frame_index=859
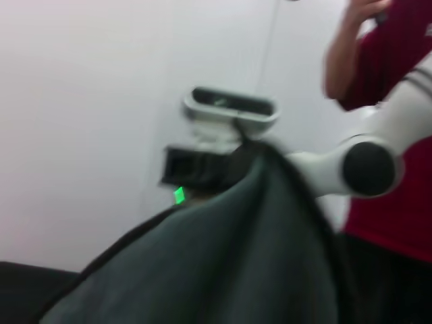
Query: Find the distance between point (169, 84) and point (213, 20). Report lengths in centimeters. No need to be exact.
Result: 14 centimeters
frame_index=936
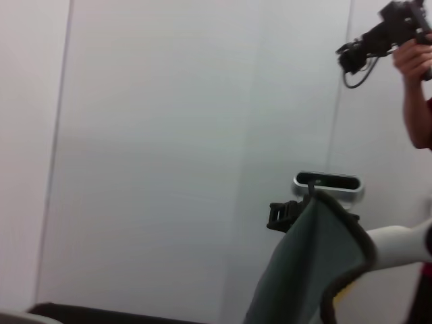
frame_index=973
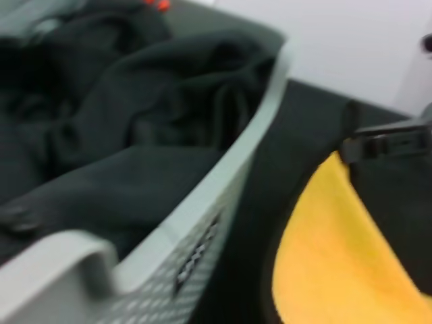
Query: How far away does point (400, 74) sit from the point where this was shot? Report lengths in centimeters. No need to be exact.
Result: 78 centimeters
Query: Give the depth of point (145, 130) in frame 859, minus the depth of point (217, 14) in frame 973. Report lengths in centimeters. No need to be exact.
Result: 40 centimeters
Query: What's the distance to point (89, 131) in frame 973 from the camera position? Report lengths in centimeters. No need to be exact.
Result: 21 centimeters
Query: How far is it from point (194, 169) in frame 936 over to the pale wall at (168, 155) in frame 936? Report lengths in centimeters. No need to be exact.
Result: 6 centimeters
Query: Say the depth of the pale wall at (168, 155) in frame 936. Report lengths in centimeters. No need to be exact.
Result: 85 centimeters
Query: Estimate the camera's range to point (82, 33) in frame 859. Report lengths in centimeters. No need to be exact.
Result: 69 centimeters
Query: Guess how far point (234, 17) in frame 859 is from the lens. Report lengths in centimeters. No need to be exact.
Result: 78 centimeters
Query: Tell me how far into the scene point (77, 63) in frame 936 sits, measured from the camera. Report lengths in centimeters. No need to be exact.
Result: 81 centimeters
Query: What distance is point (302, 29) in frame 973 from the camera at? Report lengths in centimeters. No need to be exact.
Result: 79 centimeters
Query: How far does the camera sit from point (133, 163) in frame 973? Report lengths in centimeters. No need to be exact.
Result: 17 centimeters
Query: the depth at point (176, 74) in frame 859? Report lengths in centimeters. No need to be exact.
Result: 75 centimeters
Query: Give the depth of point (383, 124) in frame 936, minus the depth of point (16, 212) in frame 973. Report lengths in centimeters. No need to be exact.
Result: 87 centimeters
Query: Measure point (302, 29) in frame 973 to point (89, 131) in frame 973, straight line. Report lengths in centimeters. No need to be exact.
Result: 67 centimeters
